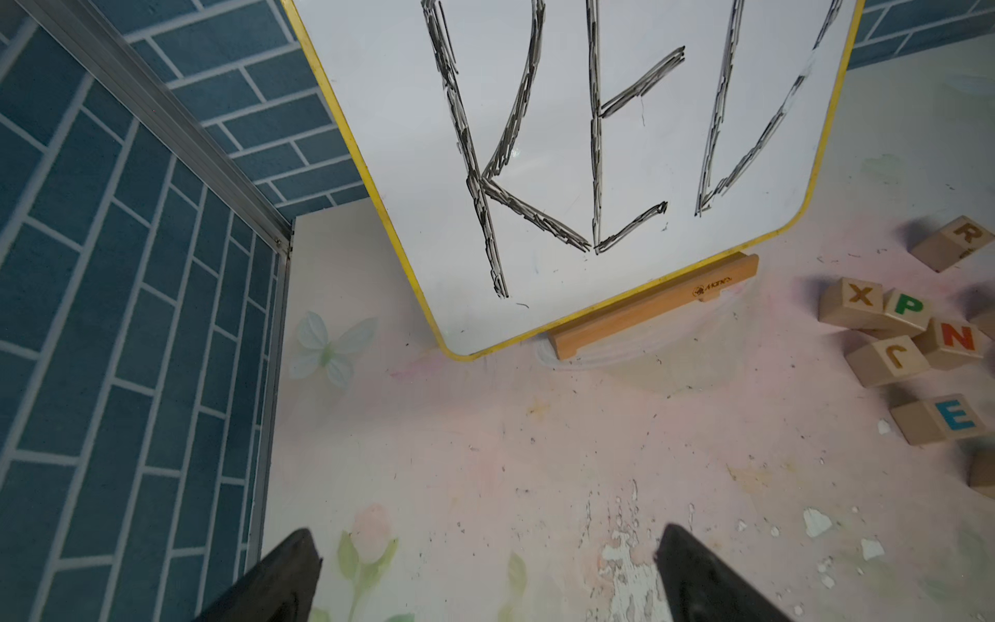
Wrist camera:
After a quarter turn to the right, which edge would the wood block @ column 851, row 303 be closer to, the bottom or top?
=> bottom
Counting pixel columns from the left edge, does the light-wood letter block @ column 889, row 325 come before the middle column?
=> no
